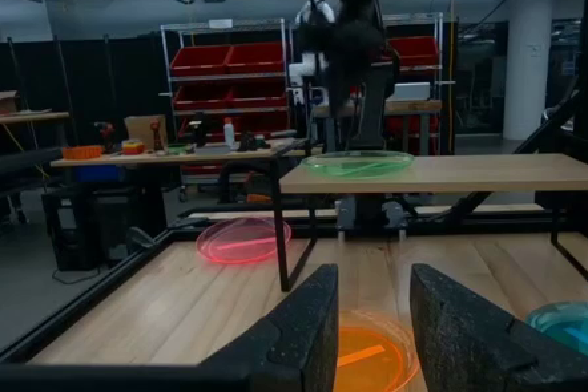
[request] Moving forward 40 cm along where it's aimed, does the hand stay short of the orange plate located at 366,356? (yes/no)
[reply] no
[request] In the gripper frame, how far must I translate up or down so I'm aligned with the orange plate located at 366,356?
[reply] 23 cm down
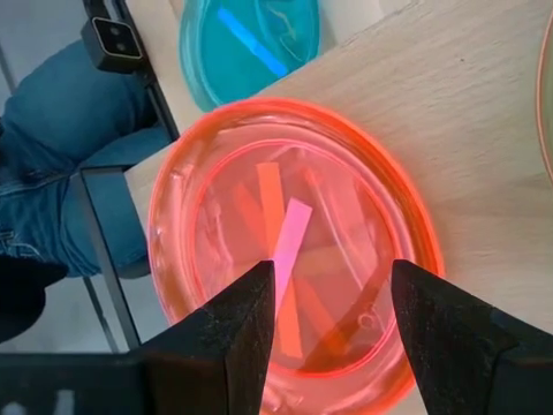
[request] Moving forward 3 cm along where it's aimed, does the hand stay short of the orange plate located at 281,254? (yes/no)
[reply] yes
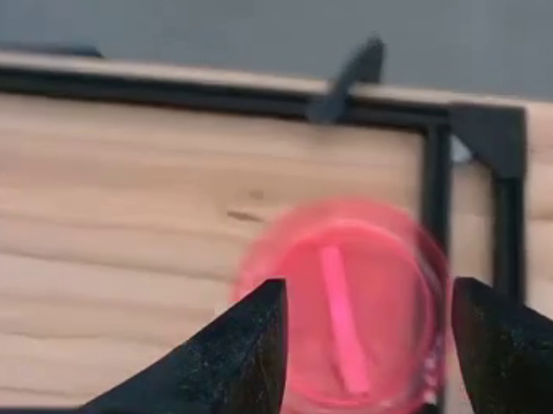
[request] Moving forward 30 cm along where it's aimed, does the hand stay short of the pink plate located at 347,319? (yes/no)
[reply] no
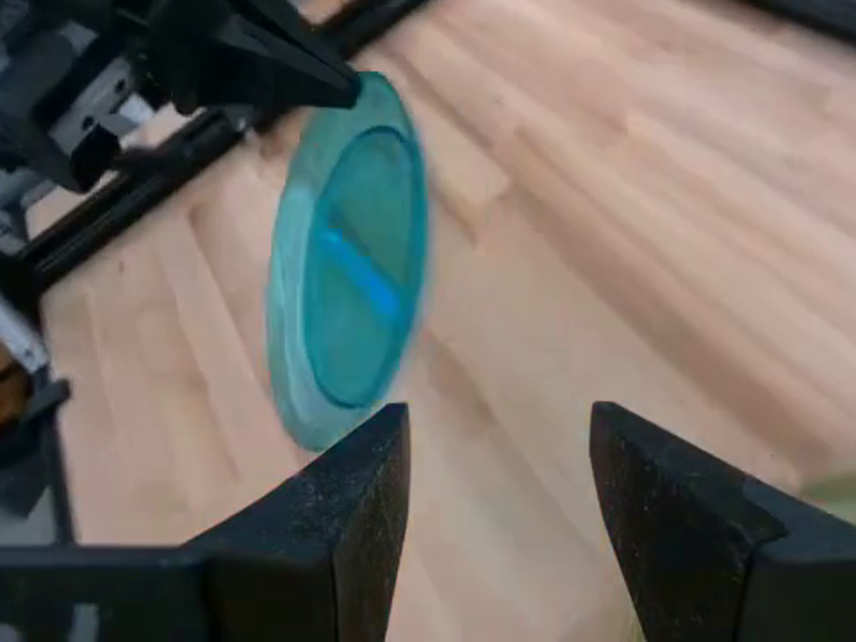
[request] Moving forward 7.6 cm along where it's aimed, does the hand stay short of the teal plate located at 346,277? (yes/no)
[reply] yes
